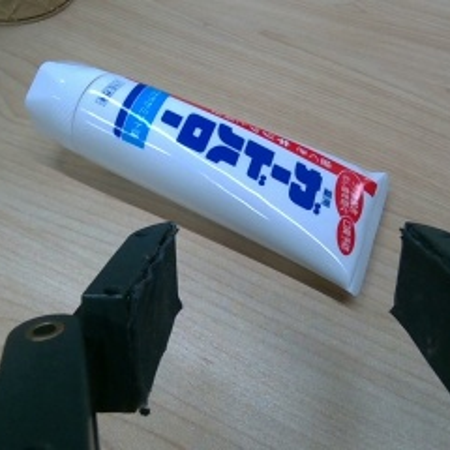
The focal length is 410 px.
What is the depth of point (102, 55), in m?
0.240
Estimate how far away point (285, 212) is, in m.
0.153
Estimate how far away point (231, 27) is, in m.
0.258
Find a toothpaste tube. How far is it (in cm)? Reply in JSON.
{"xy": [214, 164], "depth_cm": 15.6}
